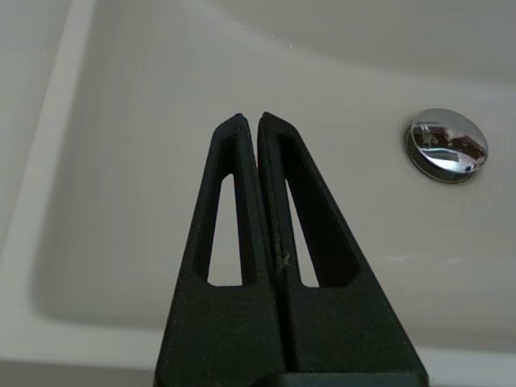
Input: The drain plug less wide than 3 centimeters? (Y/N)
Output: N.
Input: distance camera the drain plug
Roughly is fine.
Output: 44 centimeters.
